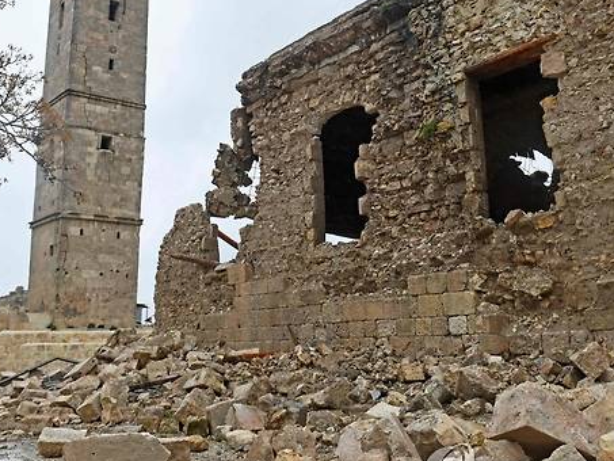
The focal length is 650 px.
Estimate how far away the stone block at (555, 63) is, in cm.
672.3
